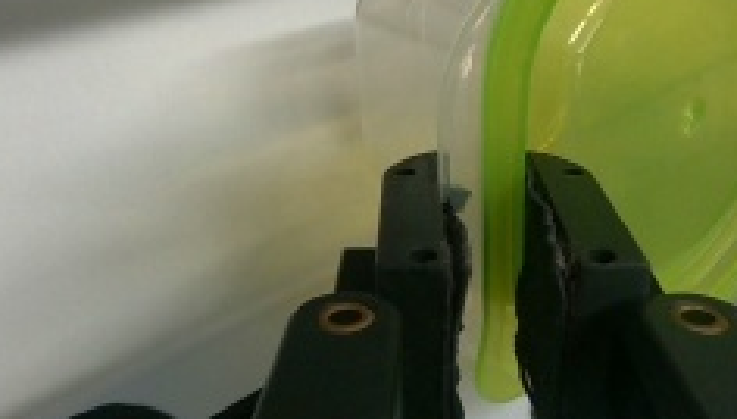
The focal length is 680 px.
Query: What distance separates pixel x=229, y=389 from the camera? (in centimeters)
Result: 13.3 cm
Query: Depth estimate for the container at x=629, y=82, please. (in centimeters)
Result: 12.6 cm
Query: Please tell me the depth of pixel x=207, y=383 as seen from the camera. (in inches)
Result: 5.2 in
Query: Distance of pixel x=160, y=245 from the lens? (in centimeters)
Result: 14.5 cm
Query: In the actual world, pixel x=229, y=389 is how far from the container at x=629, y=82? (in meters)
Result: 0.096 m
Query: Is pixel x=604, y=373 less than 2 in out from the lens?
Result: nope
